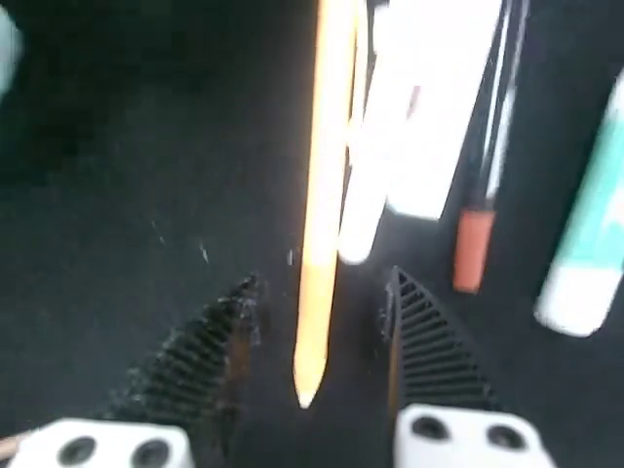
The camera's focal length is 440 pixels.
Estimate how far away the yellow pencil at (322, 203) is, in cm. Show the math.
Real size ~ 1.1 cm
Edges: (306, 202), (341, 205)
Apparent size = sqrt((341 - 306)**2 + (205 - 202)**2) = 35 px
Distance from the camera = focal length * real size / apparent size = 440 * 1.1 / 35 = 13.8 cm
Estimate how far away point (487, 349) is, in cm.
16.9
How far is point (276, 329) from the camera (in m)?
0.16
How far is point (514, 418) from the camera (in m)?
0.08
